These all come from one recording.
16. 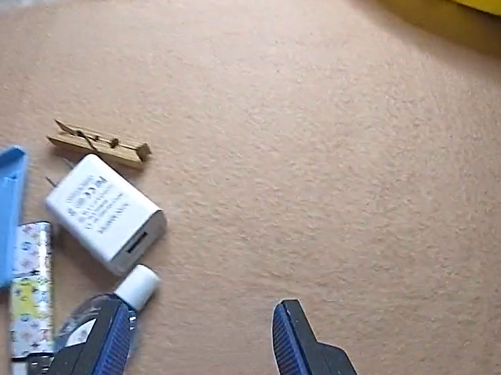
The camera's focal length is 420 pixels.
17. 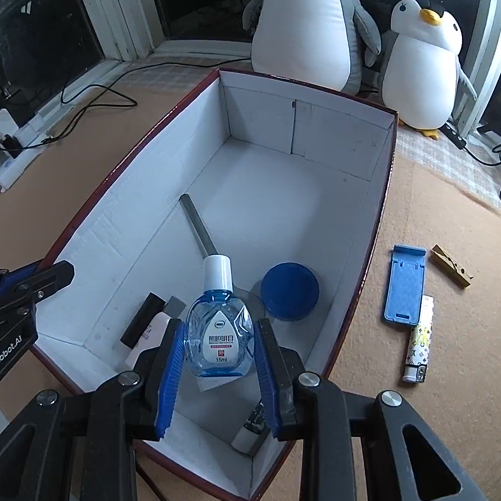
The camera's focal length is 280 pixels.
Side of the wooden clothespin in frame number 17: right.
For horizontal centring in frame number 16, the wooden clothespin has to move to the right.
